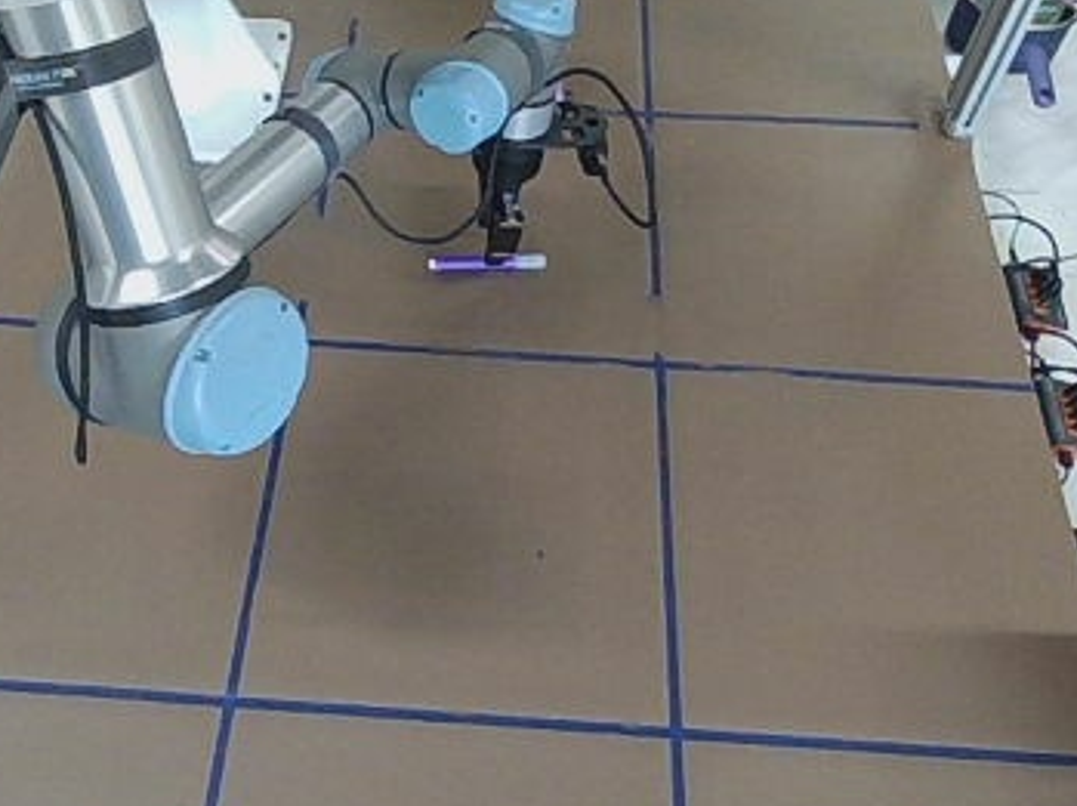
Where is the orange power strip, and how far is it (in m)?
(1038, 294), 1.379 m
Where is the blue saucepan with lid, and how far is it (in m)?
(1063, 1), 1.630 m
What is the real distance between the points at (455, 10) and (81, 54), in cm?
99.3
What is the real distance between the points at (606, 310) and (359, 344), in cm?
27.9
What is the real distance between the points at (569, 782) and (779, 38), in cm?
106.1
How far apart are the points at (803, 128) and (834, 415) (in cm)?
44.0
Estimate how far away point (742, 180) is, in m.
1.40
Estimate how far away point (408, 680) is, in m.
1.03
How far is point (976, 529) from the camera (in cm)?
112.3
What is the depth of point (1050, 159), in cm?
156.5
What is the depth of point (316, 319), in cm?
127.3
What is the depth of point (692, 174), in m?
1.40
